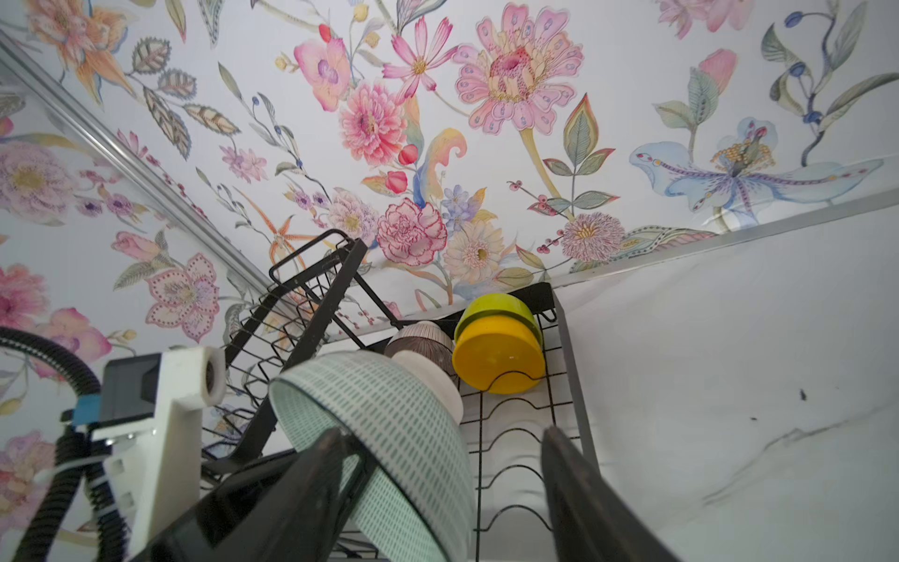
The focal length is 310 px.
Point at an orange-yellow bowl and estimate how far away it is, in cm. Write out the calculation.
Location: (497, 356)
Edge pixels: (453, 354), (542, 354)
Apparent size = 542 - 453 = 89 px
Actual size ≈ 10.7 cm
Distance from the camera = focal length × actual size / apparent size = 310 × 10.7 / 89 = 37.3 cm
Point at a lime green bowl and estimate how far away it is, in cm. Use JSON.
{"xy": [497, 303], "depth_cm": 39.3}
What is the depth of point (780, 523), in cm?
22.4
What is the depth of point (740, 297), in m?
0.341
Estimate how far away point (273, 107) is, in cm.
50.5
